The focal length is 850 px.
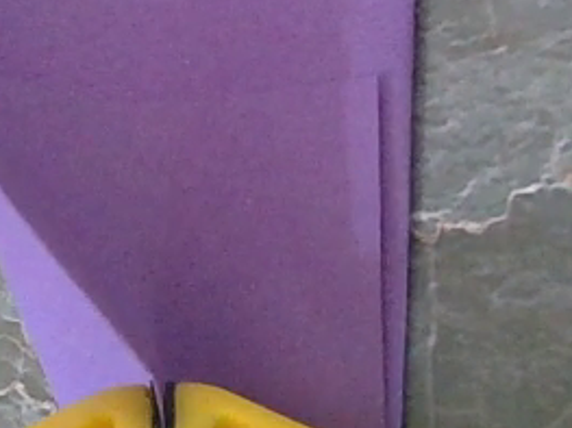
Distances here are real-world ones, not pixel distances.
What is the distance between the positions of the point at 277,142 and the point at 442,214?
0.026 meters

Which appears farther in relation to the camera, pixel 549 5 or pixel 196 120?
pixel 196 120

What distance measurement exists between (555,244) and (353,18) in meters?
0.037

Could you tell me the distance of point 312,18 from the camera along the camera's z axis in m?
0.108

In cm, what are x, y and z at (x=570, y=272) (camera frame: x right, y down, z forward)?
(2.6, 0.5, 8.4)

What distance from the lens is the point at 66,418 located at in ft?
0.272

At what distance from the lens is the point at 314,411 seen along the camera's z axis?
0.329ft

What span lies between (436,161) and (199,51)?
0.137 ft

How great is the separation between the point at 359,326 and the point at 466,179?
0.066 ft

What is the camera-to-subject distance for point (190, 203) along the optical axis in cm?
11.7

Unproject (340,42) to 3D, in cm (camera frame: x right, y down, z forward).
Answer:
(0.7, -2.1, 10.5)

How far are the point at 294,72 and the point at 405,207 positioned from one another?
2.5cm

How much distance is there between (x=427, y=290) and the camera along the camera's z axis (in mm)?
93

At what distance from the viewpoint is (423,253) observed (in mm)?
94

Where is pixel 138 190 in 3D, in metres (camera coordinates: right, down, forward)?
(-0.022, -0.004, 0.125)

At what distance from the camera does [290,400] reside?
0.336 ft

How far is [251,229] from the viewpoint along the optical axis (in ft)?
0.362

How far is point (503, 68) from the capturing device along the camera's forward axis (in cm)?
9.1

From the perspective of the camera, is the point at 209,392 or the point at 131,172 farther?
the point at 131,172

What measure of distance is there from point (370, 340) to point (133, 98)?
54 mm

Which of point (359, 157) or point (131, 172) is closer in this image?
point (359, 157)
